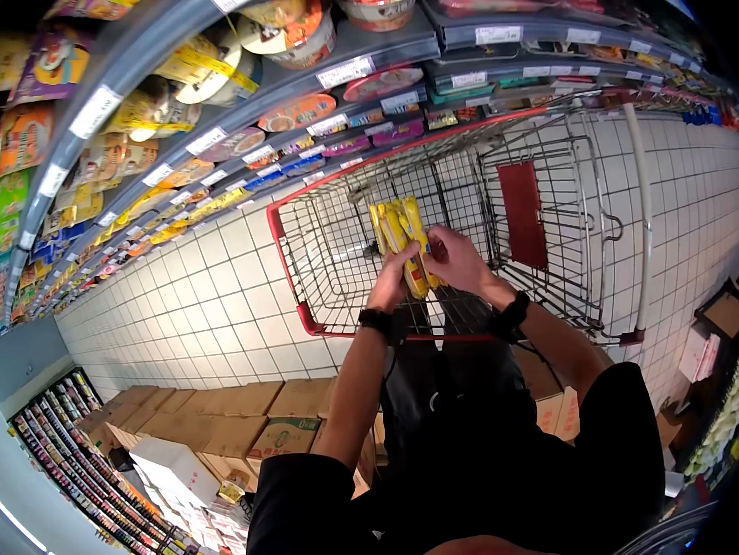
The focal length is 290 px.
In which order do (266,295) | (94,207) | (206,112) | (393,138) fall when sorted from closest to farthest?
1. (206,112)
2. (94,207)
3. (393,138)
4. (266,295)

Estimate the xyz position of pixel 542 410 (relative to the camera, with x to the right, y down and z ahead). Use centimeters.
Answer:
(86.3, 63.7, 110.1)

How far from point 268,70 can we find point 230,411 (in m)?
1.87

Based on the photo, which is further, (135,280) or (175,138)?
(135,280)

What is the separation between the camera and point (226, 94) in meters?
0.35

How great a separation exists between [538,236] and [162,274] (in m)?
2.20

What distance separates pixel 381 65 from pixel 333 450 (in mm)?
628

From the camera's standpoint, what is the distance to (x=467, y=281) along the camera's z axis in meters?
0.45

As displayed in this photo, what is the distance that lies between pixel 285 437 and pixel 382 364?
1116mm

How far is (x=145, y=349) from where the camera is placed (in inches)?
75.65

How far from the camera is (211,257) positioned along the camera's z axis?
159.6 cm

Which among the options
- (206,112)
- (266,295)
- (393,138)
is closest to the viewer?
(206,112)

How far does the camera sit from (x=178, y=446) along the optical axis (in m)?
1.15

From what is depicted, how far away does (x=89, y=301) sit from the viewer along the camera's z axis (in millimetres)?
1906

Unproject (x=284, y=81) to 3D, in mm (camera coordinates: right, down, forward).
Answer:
(-139, -344, 398)

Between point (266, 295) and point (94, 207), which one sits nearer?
point (94, 207)

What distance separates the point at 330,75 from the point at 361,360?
0.50m

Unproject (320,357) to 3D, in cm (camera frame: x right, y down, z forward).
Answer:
(-29.6, 48.8, 168.8)

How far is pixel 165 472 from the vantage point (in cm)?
99.9

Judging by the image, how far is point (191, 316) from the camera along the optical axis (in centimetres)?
176.3

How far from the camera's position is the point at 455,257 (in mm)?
459

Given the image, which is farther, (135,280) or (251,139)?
(135,280)

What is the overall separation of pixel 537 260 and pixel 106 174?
1.01 m
